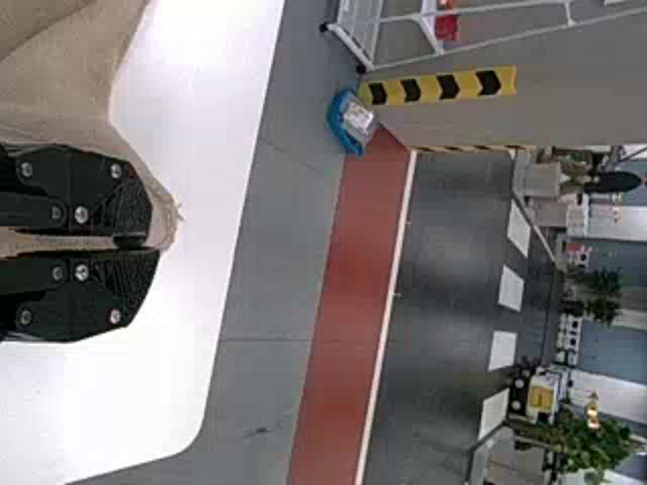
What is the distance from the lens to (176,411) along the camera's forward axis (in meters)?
0.535

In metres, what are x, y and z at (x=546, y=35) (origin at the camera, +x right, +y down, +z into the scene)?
(0.960, -0.893, 1.912)

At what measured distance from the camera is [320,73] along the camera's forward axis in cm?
210.9

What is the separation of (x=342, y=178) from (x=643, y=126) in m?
1.474

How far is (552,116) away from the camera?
2.213m

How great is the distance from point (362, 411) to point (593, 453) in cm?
654.9

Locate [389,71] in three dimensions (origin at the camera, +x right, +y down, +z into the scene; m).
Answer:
(0.341, -0.897, 2.311)

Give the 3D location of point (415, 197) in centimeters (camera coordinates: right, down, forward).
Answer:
(67.7, -33.8, 329.0)

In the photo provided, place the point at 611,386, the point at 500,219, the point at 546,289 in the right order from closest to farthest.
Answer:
1. the point at 500,219
2. the point at 546,289
3. the point at 611,386

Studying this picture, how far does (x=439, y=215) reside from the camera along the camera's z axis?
3773 millimetres

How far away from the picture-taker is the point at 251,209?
5.864 feet

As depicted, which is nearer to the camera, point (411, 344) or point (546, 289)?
point (411, 344)

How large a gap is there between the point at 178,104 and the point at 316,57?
1.722 meters

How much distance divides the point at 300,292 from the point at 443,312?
2.396 metres

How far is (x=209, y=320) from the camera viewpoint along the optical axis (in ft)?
1.867

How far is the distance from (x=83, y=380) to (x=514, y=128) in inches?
97.69

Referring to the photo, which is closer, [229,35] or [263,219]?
[229,35]

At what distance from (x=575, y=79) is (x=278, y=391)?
1.889m

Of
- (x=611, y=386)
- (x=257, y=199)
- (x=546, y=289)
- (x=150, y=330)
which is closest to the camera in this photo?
(x=150, y=330)

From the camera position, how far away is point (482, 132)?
2.547 m

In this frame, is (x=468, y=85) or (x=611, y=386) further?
(x=611, y=386)

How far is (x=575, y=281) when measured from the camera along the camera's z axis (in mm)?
13137

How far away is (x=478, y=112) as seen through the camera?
2.305m
